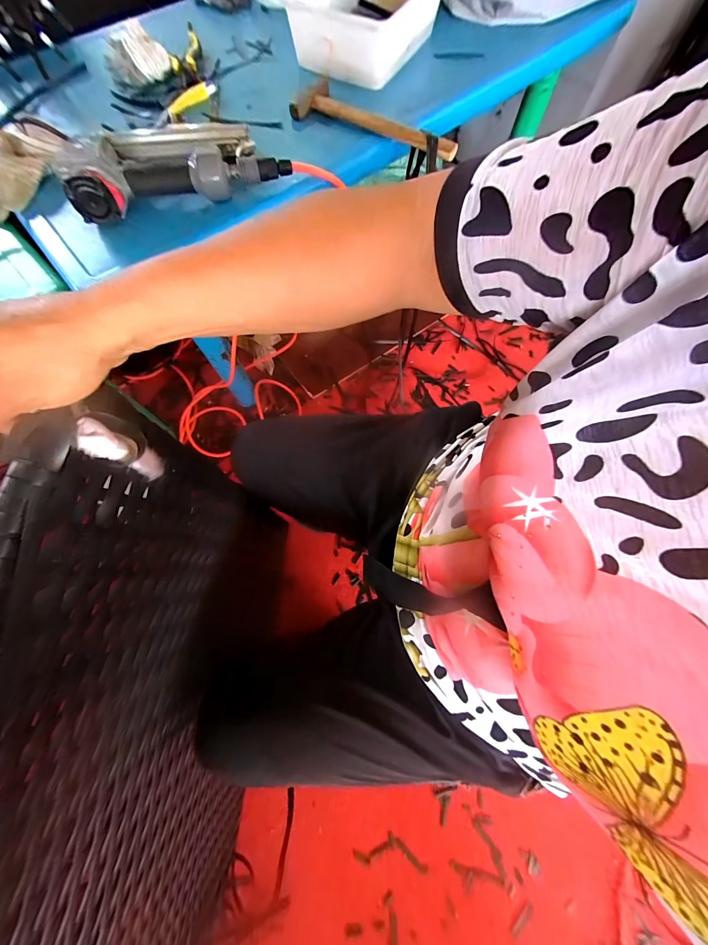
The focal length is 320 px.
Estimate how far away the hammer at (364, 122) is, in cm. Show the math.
Edges: (290, 103), (458, 148)
Physical size parallel to the image plane ≈ 26.8 cm
Size in the image = √((458 − 290)² + (148 − 103)²) = 174 px
Depth = focal length × physical size ÷ size in the image = 320 × 26.8 ÷ 174 = 49.3 cm
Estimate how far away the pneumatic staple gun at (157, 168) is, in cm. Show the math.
Edges: (71, 202), (290, 160)
Physical size parallel to the image plane ≈ 30.4 cm
Size in the image = √((290 − 71)² + (202 − 160)²) = 223 px
Depth = focal length × physical size ÷ size in the image = 320 × 30.4 ÷ 223 = 43.6 cm
